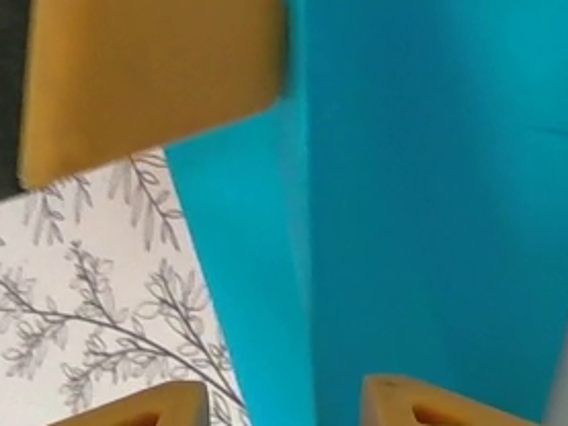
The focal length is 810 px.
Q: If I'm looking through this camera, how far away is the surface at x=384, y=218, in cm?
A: 11.6 cm
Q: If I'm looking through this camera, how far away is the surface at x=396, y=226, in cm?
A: 11.6 cm
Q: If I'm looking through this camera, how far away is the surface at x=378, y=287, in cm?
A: 11.6 cm
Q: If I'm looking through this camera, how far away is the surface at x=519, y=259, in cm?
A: 11.0 cm
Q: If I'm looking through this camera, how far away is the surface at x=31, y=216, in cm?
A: 18.4 cm
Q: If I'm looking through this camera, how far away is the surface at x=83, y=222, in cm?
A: 17.3 cm
